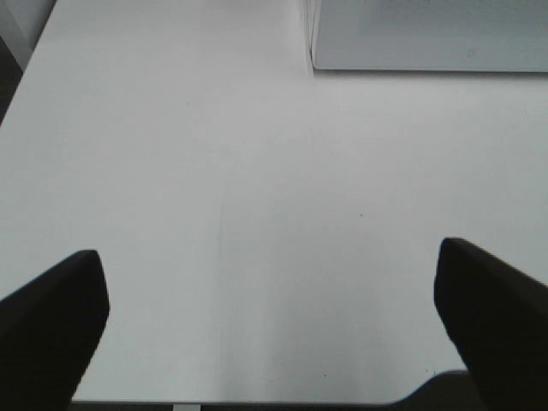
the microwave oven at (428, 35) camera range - 46.1 centimeters
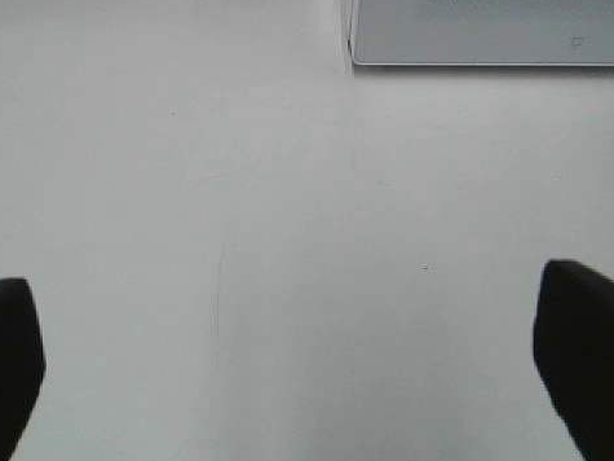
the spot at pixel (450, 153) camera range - 49.0 centimeters
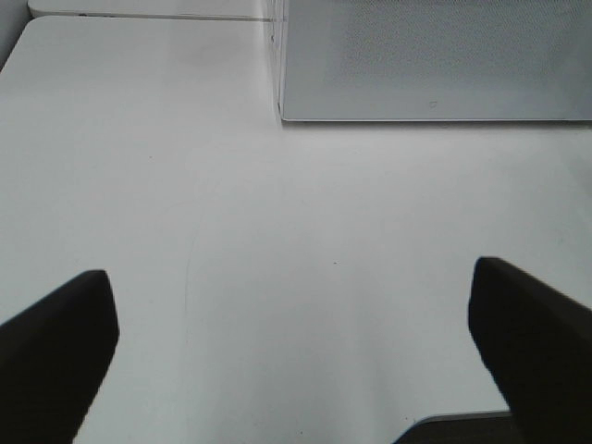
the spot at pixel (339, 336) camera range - 37.4 centimeters
